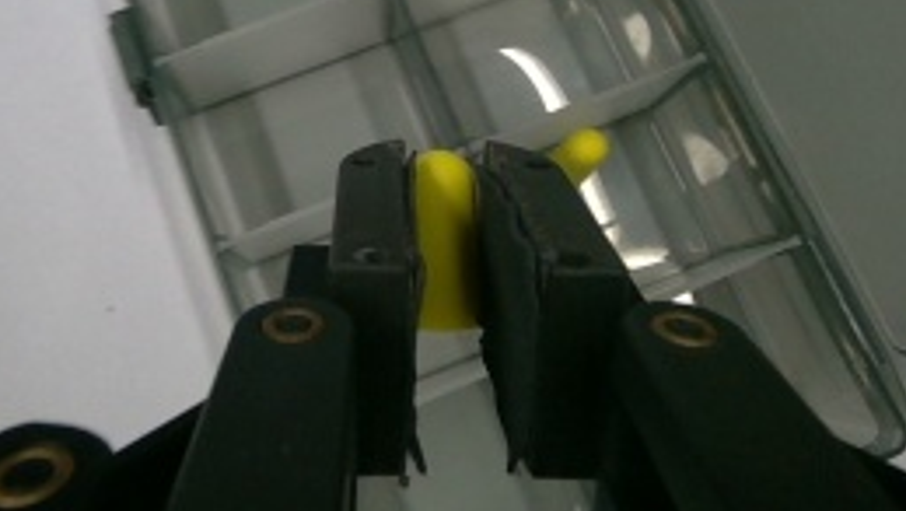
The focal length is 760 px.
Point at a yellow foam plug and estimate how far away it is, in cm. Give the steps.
Pixel: (442, 173)
Edges: (443, 151), (448, 330)
Size in pixels = sqrt((448 - 443)**2 + (330 - 151)**2) = 179 px
True size ~ 2.2 cm
Distance = focal length * true size / size in pixels = 760 * 2.2 / 179 = 9.3 cm
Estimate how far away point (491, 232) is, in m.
0.087
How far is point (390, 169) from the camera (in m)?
0.092
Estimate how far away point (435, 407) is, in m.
0.205
